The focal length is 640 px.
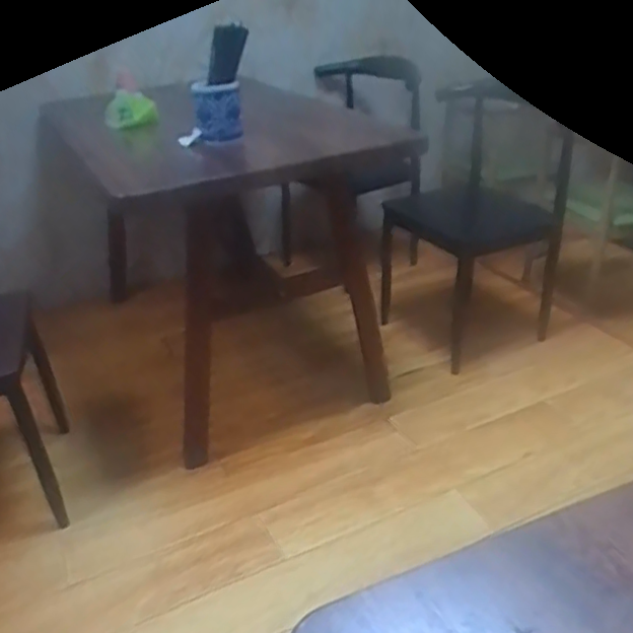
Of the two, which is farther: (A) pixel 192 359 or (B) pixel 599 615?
(A) pixel 192 359

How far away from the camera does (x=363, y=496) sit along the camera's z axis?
151.0 cm

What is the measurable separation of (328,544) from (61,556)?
560mm

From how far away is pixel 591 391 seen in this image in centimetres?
186.0

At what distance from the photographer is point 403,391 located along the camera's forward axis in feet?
6.16

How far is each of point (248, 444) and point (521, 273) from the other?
1551mm

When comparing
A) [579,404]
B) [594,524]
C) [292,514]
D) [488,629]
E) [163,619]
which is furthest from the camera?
[579,404]

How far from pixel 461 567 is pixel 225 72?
129.9 cm

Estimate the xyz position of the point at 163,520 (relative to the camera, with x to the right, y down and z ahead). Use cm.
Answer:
(-33.9, 45.3, 142.1)

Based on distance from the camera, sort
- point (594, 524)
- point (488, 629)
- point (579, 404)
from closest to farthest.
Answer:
point (488, 629)
point (594, 524)
point (579, 404)

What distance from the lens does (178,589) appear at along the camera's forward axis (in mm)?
1275

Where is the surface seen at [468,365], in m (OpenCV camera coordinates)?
(0.463, 0.150, 1.956)

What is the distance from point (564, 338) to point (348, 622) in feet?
6.41

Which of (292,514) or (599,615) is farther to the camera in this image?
(292,514)

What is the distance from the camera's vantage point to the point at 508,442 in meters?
1.67

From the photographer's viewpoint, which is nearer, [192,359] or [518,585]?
[518,585]

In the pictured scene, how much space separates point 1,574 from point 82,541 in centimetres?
16.2

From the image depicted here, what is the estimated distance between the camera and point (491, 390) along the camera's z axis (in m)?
1.88

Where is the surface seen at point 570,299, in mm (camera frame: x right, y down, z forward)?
(913, -60, 2302)

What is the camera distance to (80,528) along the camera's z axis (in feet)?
4.66

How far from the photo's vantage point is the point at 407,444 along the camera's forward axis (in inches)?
65.21

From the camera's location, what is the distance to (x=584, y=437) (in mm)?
1667

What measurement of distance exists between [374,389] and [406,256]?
1026 mm
